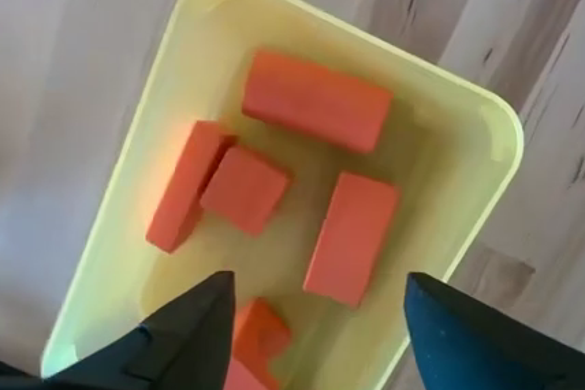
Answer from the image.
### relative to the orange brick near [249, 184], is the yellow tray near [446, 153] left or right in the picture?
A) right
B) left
A)

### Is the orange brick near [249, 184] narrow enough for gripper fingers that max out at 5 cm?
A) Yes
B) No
A)

